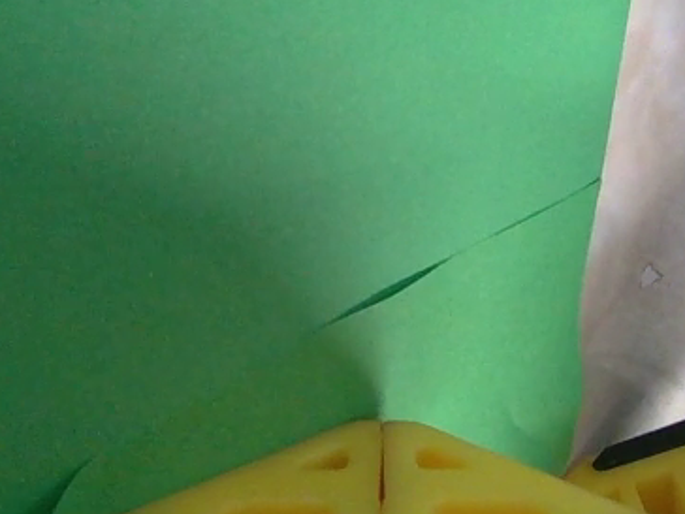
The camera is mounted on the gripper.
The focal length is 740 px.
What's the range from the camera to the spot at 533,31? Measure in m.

0.090 m

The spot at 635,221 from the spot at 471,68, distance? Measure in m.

0.065 m

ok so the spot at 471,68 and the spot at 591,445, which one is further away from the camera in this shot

the spot at 591,445

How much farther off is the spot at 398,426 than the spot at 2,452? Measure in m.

0.028 m

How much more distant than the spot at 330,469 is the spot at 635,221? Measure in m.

0.054 m

